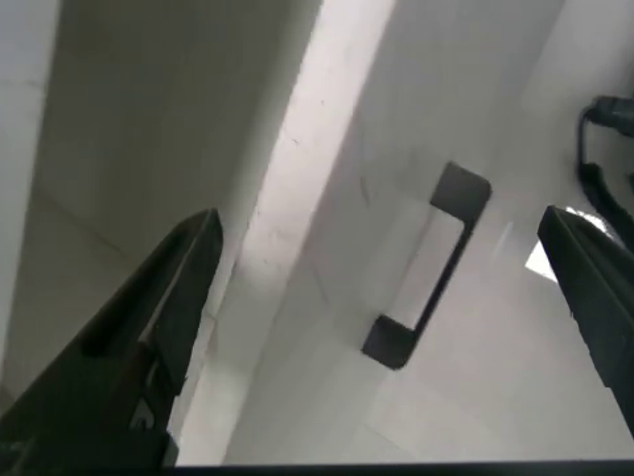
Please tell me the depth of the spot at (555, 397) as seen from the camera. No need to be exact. 21 inches
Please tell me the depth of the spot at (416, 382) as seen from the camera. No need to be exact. 25 inches
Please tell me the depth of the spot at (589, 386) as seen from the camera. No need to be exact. 21 inches
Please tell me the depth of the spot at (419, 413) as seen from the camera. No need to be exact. 25 inches
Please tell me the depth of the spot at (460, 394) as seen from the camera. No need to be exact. 24 inches
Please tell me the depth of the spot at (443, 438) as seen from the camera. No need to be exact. 25 inches
